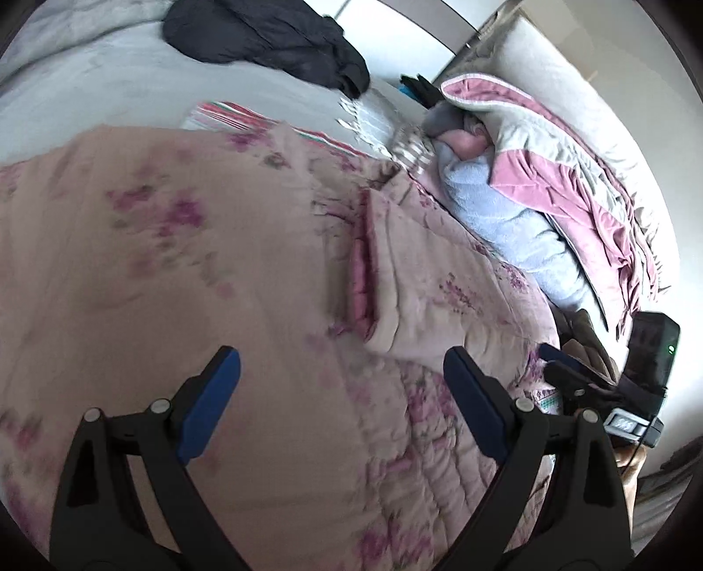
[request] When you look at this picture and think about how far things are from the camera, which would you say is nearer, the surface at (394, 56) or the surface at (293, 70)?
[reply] surface at (293, 70)
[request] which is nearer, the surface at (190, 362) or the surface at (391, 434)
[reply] surface at (190, 362)
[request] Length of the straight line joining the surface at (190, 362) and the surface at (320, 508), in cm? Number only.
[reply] 9.5
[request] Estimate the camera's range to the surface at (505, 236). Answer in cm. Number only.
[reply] 40.0
